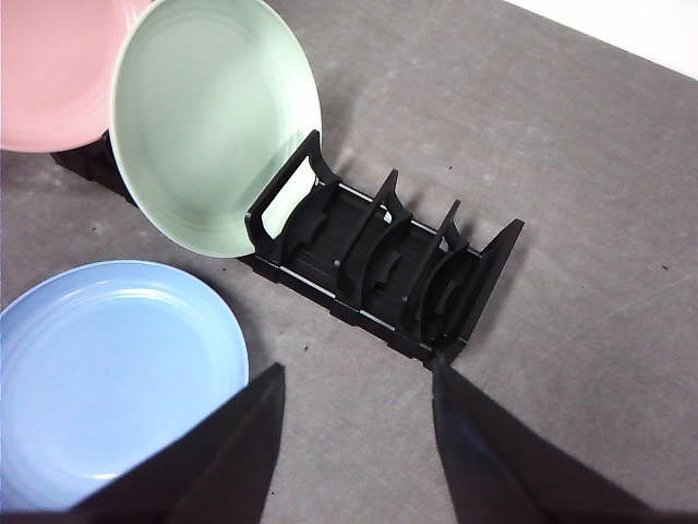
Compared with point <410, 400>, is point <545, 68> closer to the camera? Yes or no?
No.

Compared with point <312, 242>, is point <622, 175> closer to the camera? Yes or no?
No.

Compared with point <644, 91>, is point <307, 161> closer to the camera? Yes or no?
Yes.

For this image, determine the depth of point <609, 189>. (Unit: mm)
511mm.

